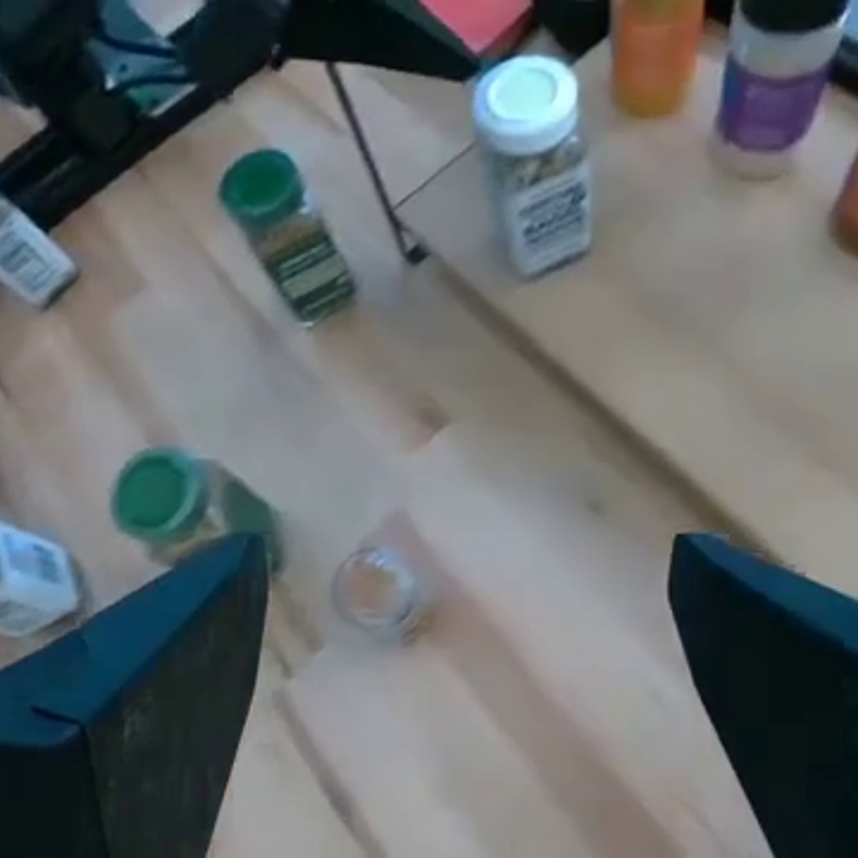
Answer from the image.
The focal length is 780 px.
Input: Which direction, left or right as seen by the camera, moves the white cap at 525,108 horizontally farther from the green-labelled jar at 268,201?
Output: right
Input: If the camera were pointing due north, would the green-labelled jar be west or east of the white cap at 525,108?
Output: west
